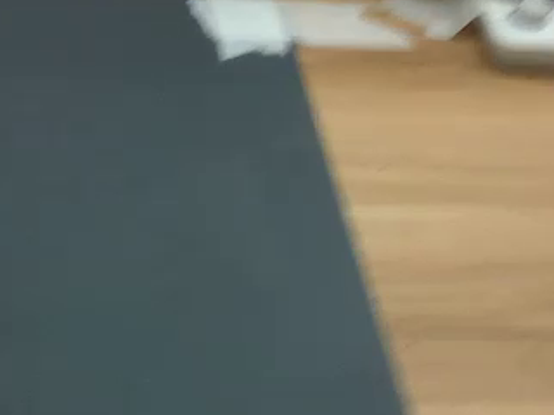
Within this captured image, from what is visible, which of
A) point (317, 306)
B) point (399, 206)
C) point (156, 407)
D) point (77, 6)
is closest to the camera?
point (156, 407)

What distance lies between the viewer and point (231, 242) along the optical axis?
37.5cm

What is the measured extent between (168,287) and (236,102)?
106mm

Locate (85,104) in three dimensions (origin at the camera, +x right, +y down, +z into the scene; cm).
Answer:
(-7.5, -4.1, 41.4)

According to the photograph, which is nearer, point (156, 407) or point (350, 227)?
point (156, 407)

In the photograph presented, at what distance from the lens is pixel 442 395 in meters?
0.34

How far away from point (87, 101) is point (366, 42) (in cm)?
13.2

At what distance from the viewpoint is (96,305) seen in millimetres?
343

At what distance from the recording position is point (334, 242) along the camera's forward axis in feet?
1.26

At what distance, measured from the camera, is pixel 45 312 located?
1.106ft

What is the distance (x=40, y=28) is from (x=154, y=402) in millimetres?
194

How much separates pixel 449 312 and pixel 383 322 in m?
0.03

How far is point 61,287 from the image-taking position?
13.62 inches

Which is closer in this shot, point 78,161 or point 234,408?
point 234,408

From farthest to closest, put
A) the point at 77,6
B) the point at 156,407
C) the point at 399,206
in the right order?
the point at 77,6 → the point at 399,206 → the point at 156,407

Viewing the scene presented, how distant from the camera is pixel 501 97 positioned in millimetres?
464

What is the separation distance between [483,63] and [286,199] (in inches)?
5.30

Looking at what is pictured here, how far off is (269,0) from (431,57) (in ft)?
0.25

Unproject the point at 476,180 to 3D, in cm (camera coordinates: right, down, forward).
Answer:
(7.7, -1.0, 42.3)

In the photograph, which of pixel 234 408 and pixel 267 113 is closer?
pixel 234 408

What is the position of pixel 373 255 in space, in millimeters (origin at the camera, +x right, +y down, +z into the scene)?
(35, 17, 383)

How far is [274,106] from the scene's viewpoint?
17.10 inches

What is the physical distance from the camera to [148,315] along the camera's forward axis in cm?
34.4
